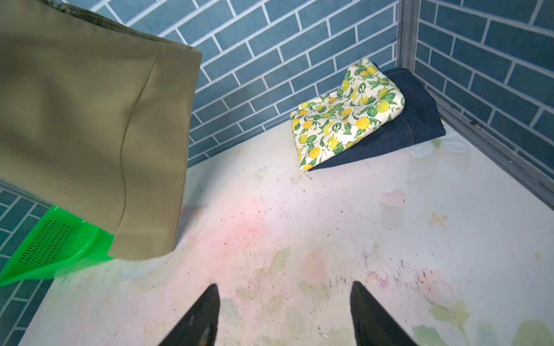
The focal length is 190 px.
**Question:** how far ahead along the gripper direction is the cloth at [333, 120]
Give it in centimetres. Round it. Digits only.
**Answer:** 35

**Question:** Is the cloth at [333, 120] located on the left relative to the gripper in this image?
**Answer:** No.

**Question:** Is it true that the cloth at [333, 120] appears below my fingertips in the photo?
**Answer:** No.

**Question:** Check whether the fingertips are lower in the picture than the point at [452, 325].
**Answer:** No.

